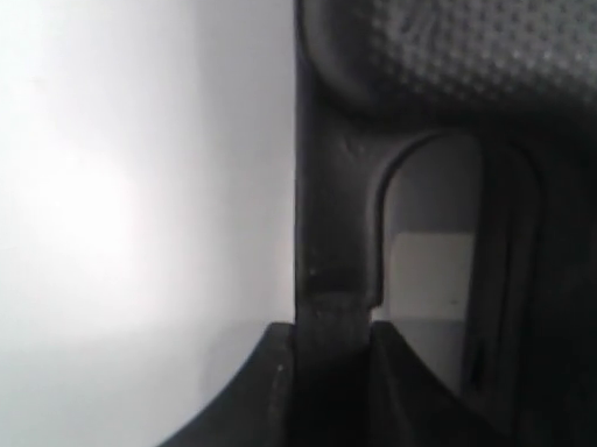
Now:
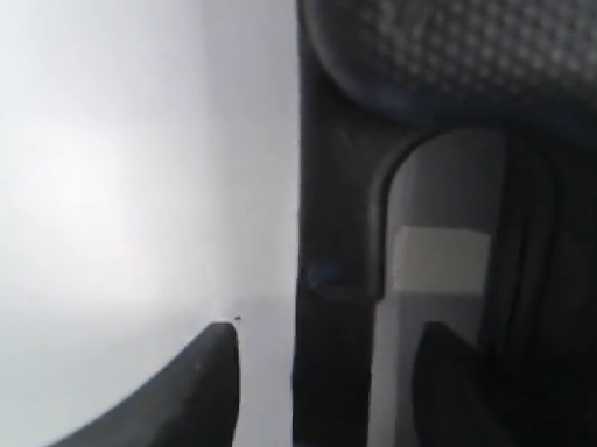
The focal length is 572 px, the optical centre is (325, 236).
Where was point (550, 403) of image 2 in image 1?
on the gripper
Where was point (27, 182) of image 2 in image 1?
out of view
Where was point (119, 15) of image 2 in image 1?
out of view
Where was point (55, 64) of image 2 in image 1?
out of view
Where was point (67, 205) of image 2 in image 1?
out of view
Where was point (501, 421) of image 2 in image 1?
on the gripper
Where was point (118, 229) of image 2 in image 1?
out of view
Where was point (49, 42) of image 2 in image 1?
out of view
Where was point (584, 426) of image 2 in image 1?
on the gripper
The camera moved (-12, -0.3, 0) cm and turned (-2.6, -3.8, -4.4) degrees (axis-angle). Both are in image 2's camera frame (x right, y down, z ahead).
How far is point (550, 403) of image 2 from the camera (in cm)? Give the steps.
Match in image 1: it moves with the camera, so can't triangulate
Depth: about 9.3 cm
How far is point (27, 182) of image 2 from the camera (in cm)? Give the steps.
Match in image 1: out of view, so can't triangulate
Depth: about 13.0 cm
